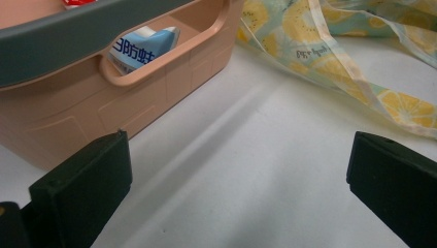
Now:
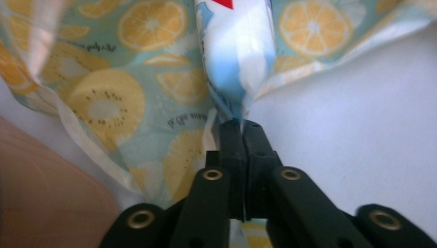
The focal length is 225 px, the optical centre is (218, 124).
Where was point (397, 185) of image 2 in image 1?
[371, 75]
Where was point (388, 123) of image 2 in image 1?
[367, 55]
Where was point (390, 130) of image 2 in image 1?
[367, 58]
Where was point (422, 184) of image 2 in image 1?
[382, 77]
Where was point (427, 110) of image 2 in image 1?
[386, 55]
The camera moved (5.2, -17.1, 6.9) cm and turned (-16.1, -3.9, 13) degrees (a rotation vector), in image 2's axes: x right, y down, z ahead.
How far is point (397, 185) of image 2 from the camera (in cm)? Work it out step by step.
Same point in image 1: (371, 75)
Lens distortion: small
Without the rotation = (371, 75) rotated by (16.1, 3.9, -13) degrees = (392, -46)
Disparity in y = -46 - 185 = -231 px
Pixels from centre = -46 - 124 = -170 px
Depth = (focal length * move down - pixels from centre * move ahead) / disparity = (225 * (-17.1) - (-170) * 6.9) / (-231) = (-3847.5 - (-1173)) / (-231) = -2674.5 / (-231) = 11.6 cm
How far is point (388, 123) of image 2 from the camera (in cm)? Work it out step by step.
Same point in image 1: (367, 55)
Lens distortion: small
Without the rotation = (367, 55) rotated by (16.1, 3.9, -13) degrees = (386, -73)
Disparity in y = -73 - 123 = -196 px
Pixels from centre = -73 - 124 = -197 px
Depth = (focal length * move down - pixels from centre * move ahead) / disparity = (225 * (-17.1) - (-197) * 6.9) / (-196) = (-3847.5 - (-1359.3)) / (-196) = -2488.2 / (-196) = 12.7 cm
